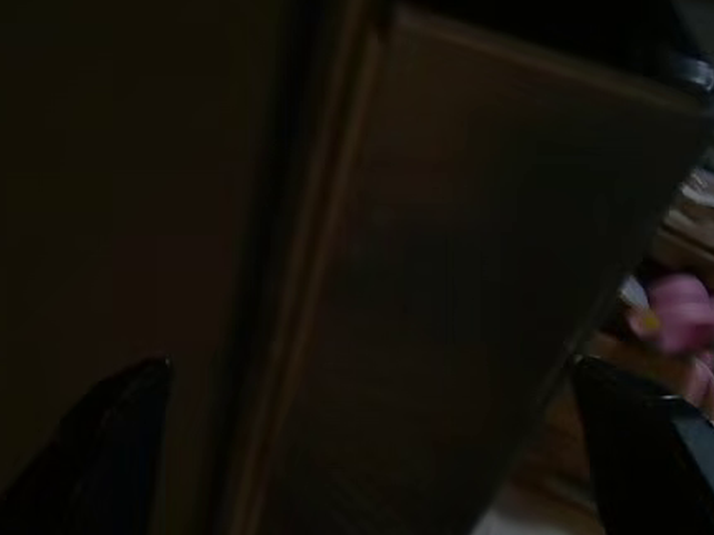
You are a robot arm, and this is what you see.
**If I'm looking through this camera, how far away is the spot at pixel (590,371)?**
Its depth is about 10.5 centimeters.

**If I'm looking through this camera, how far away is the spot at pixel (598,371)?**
Its depth is about 10.3 centimeters.

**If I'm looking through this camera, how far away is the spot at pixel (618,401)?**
Its depth is about 9.3 centimeters.

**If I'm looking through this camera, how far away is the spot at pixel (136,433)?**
Its depth is about 9.1 centimeters.

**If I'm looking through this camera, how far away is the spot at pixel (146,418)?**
Its depth is about 9.6 centimeters.

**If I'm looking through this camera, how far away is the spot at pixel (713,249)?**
Its depth is about 108.5 centimeters.

